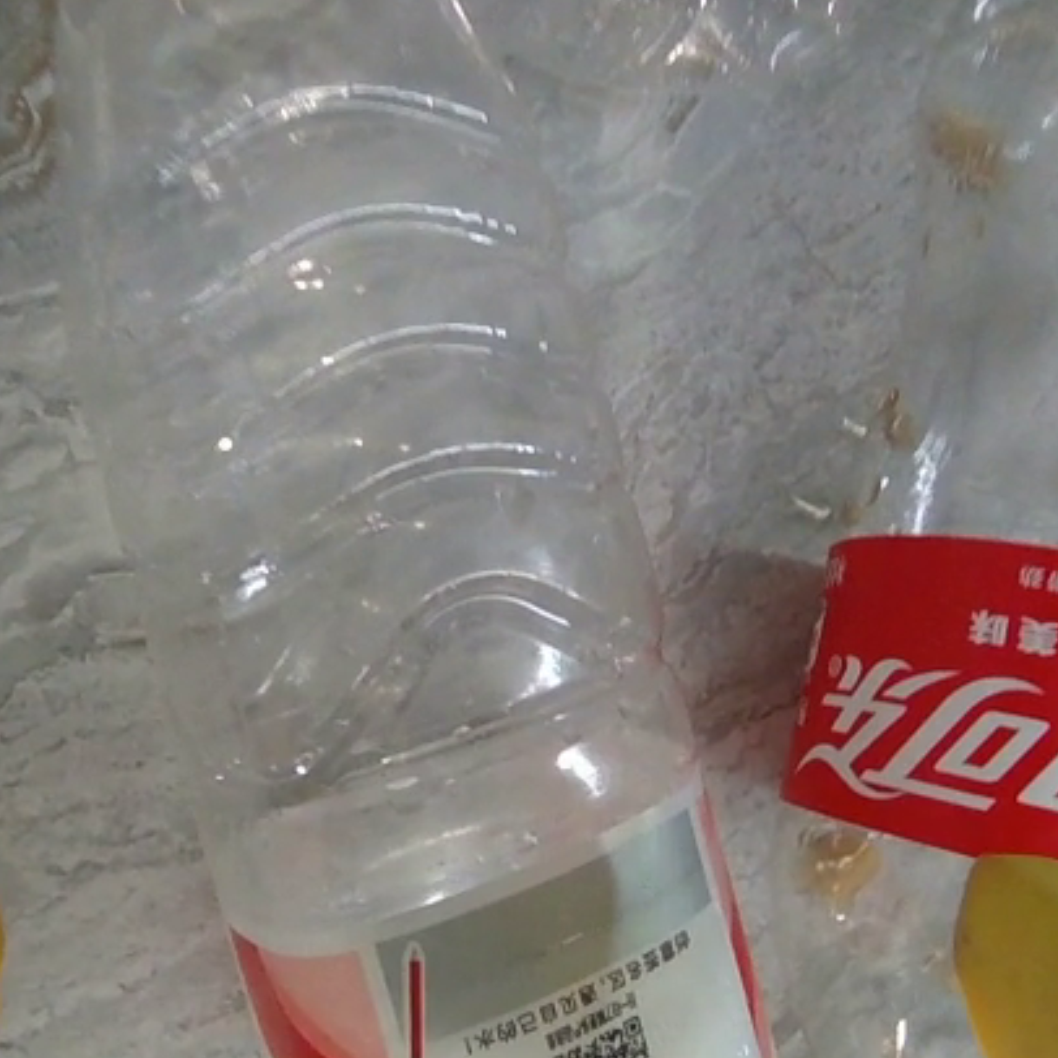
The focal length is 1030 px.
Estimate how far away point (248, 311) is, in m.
0.164
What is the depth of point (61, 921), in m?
0.151
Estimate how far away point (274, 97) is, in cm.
16.7
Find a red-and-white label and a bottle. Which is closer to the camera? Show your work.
Red-and-white label: pixel (1009, 697), depth ~ 14.3 cm
Bottle: pixel (373, 509), depth ~ 16.9 cm
Comparison: 14.3 < 16.9
Closer: red-and-white label
